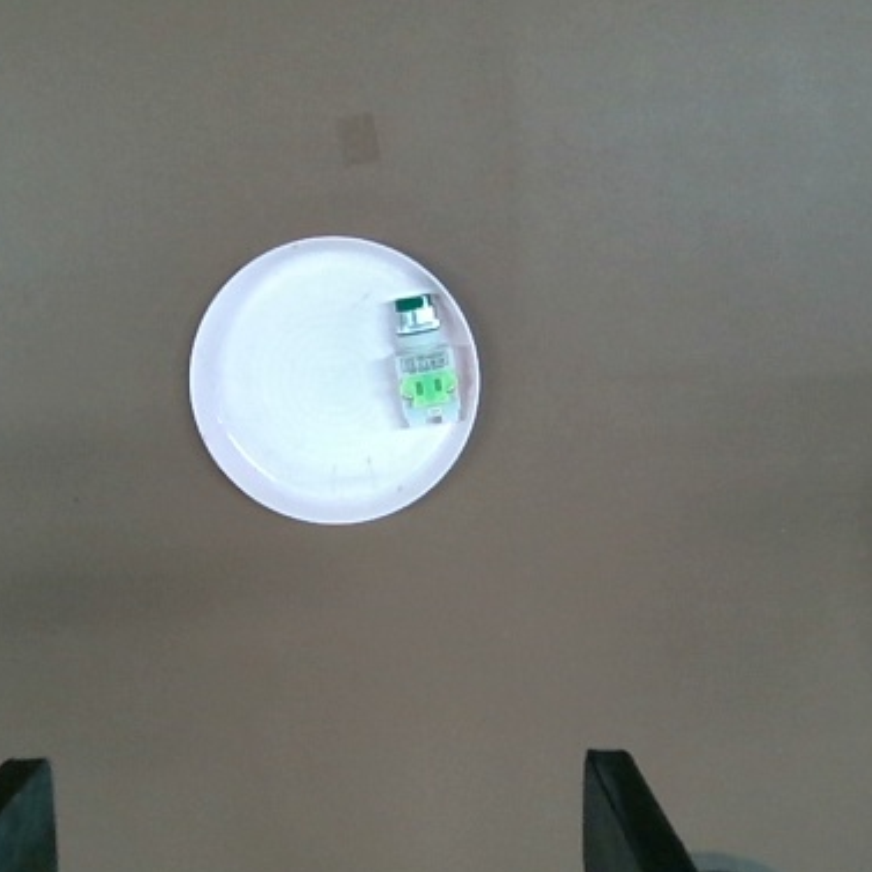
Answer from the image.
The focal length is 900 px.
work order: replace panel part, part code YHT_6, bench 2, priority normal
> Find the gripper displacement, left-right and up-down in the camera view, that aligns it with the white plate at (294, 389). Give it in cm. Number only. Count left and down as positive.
[4.7, -5.3]
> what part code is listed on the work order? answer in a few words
YHT_6
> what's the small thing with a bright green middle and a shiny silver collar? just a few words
a push button switch
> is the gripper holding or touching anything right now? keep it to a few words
no, nothing
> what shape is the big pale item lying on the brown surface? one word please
round
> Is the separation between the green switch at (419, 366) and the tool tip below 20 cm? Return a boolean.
false
